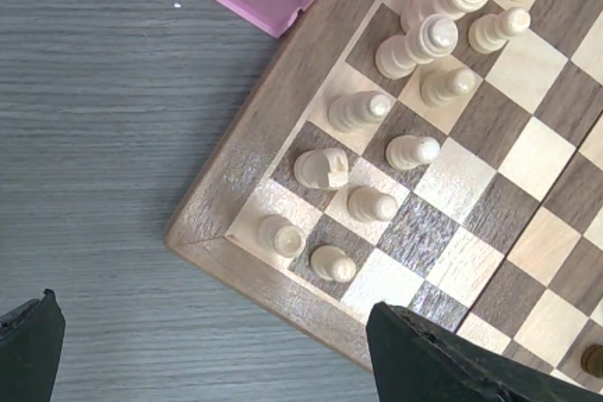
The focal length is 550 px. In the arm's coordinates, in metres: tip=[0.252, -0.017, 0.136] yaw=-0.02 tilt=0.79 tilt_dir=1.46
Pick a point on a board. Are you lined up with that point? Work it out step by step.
Board: pixel (515, 243)
Spot straight below the gripper: (198, 267)
Offset right in the picture ≈ 0.152 m
Offset up in the picture ≈ 0.010 m
Picture right, in the arm's axes = (cos(yaw), sin(yaw)) = (cos(-0.02), sin(-0.02)) = (1.000, -0.020)
Picture up, in the arm's axes = (-sin(yaw), cos(yaw)) = (0.020, 1.000)
Move = offset right · picture right + offset up · picture up = 0.152 · (1.000, -0.020) + 0.010 · (0.020, 1.000) = (0.152, 0.007) m
Goal = tip + move = (0.252, -0.017) + (0.152, 0.007) = (0.404, -0.010) m
Distance to move = √(0.152² + 0.007²) = 0.152 m
Lined up (within 0.02 m)? 0.152 ≥ 0.02, so no
